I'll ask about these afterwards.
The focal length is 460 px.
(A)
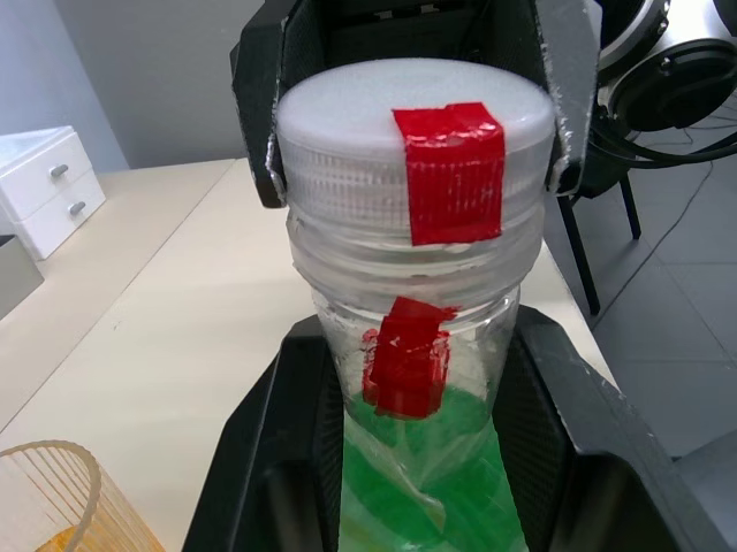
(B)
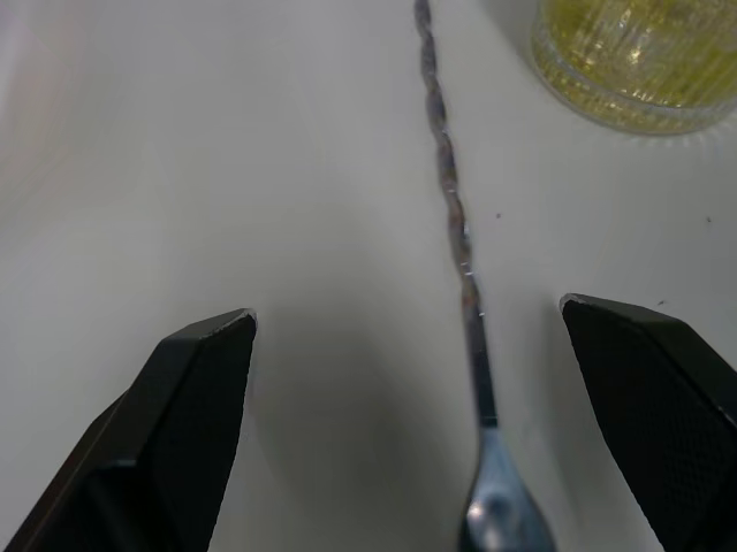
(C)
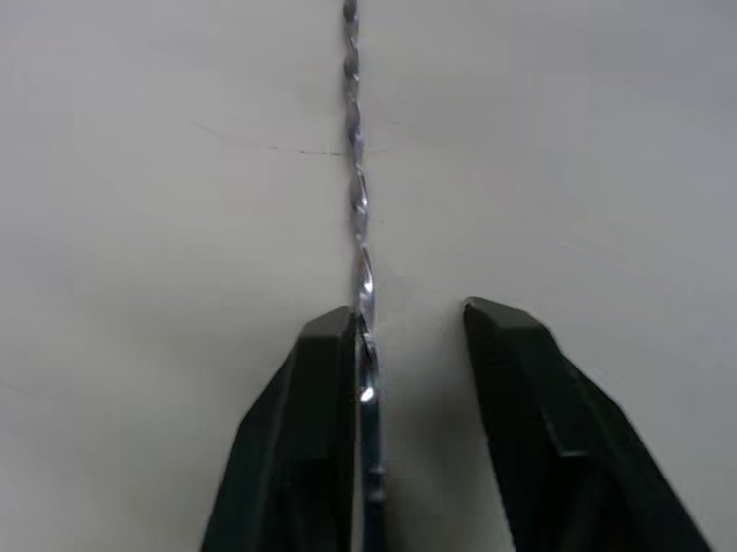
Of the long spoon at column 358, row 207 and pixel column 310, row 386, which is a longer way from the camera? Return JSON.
{"estimate": "long spoon at column 358, row 207"}
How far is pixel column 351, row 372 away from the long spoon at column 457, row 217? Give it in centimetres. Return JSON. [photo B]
{"estimate_cm": 5.0}
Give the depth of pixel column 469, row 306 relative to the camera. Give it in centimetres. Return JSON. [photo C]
{"estimate_cm": 9.4}
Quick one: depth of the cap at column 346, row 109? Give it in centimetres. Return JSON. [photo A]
{"estimate_cm": 5.8}
